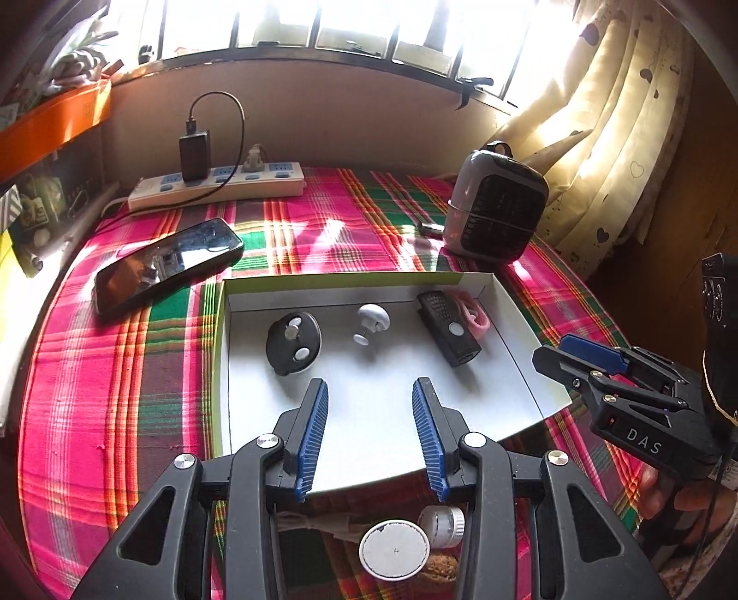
- For this photo, is the point at (132, 321) or the point at (155, 224) closer to the camera?
- The point at (132, 321) sits closer.
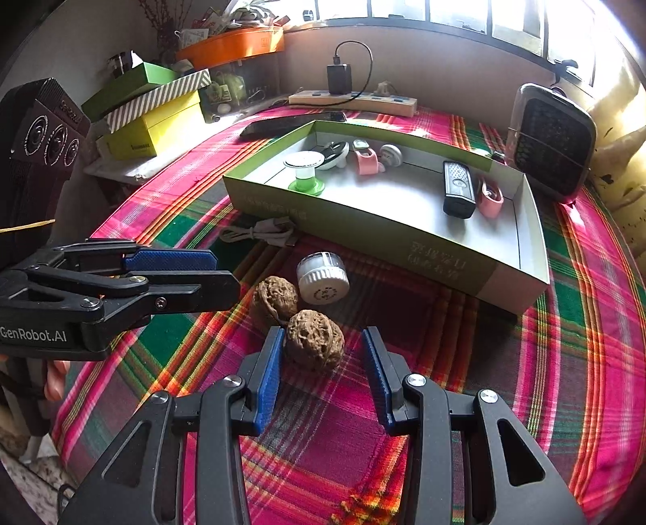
- For this photo, is the point at (305, 470) or the point at (404, 109) closer to the camera?
- The point at (305, 470) sits closer.
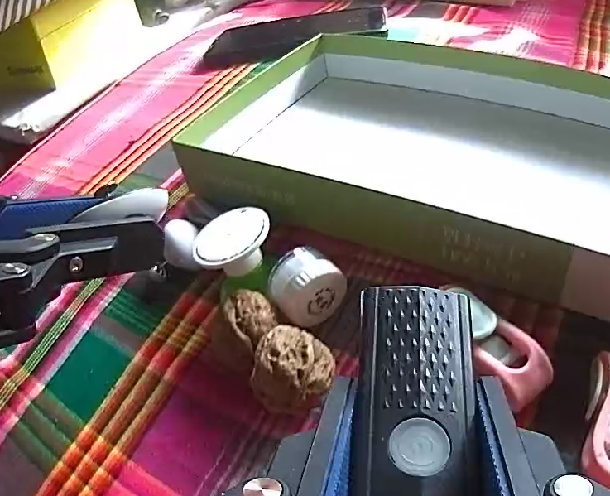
- For this photo, is the point at (468, 187) or the point at (120, 409) closer to the camera?
- The point at (120, 409) sits closer.
